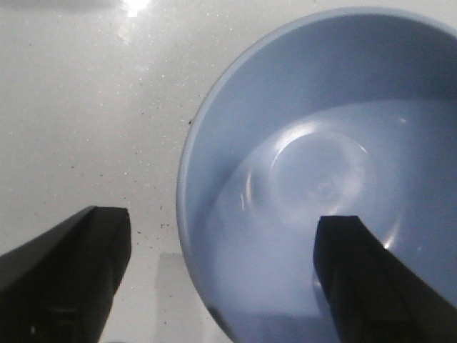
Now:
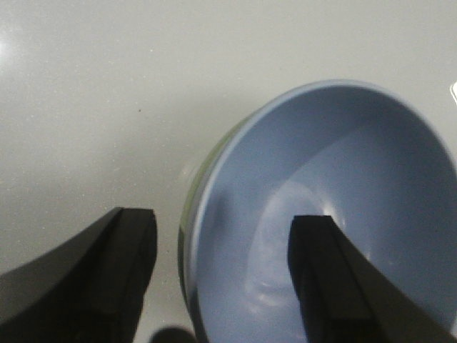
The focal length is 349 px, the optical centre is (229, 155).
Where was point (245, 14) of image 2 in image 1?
out of view
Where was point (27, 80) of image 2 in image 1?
out of view
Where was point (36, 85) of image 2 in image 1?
out of view
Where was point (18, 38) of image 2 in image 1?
out of view
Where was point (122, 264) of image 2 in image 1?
on the gripper
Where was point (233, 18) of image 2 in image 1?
out of view
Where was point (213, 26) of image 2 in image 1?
out of view
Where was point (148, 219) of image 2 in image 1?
on the gripper
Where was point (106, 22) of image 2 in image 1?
out of view
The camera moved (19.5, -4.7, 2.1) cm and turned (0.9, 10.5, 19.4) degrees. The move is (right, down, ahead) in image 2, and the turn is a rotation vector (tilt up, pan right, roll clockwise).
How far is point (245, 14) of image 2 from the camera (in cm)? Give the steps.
In image 1: out of view, so can't triangulate
Depth ≈ 21.8 cm
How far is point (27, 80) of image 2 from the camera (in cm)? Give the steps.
In image 1: out of view, so can't triangulate
Depth ≈ 19.0 cm
